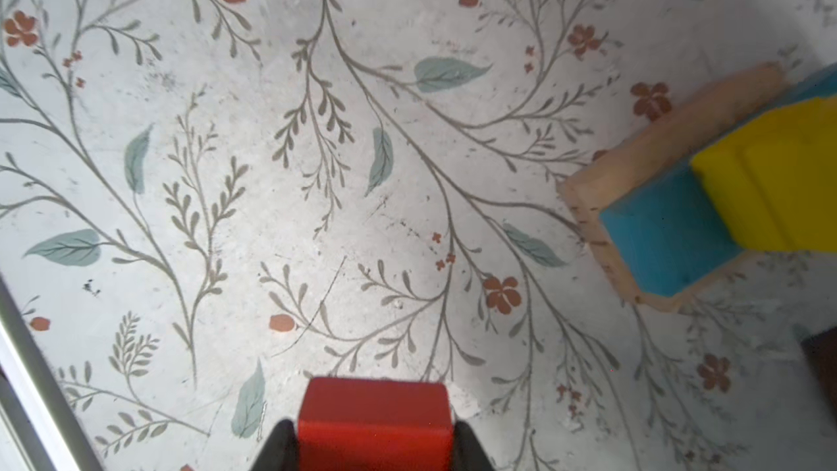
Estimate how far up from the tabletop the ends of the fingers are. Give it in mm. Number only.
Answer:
90
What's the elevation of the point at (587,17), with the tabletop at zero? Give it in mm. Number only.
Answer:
0
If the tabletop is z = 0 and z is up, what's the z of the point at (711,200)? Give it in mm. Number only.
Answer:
45
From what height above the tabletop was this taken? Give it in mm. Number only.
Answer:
186
